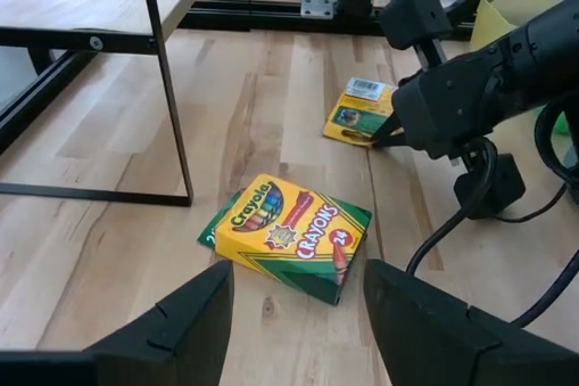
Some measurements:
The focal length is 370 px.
The narrow yellow crayon box at pixel <290, 231> — how wide is it in reality in centimetres? Reply in plain English. Side to side, the width of the narrow yellow crayon box at pixel <290, 231> is about 9.5 cm.
Depth to the narrow yellow crayon box at pixel <290, 231>, please. Report lengths in centimetres. Reply in plain English. From the viewpoint of this photo, the narrow yellow crayon box at pixel <290, 231> is 26.4 cm away.
